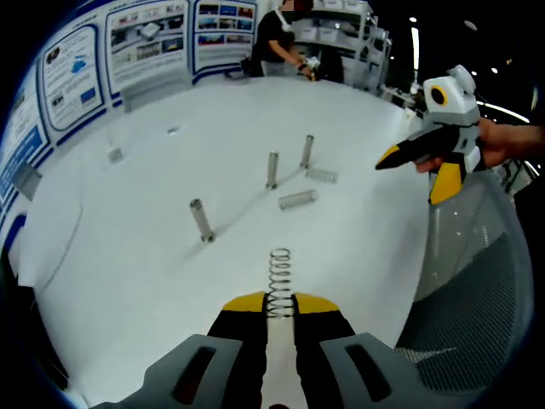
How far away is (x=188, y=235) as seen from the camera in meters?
0.197

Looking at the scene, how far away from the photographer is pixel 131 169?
10.94 inches

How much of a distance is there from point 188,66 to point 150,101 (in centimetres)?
135.4

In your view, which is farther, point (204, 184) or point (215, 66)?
point (215, 66)

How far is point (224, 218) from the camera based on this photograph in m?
0.218

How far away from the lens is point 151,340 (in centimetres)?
11.0

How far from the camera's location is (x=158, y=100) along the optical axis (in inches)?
27.35

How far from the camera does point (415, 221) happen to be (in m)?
0.236

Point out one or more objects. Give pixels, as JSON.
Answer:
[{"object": "small coiled steel spring", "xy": [279, 272]}]

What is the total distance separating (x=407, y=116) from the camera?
0.677 m

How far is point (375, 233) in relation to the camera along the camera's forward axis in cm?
21.7

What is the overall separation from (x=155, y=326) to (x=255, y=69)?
158.6 cm

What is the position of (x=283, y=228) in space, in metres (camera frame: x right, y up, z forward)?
(0.010, -0.024, 0.215)

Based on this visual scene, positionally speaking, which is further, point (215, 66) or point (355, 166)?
point (215, 66)

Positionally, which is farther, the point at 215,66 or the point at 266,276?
the point at 215,66

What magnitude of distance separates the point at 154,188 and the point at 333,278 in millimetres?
287

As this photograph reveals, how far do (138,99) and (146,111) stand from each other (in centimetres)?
19.8

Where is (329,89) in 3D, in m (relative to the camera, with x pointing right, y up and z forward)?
(0.338, 0.748, 0.928)
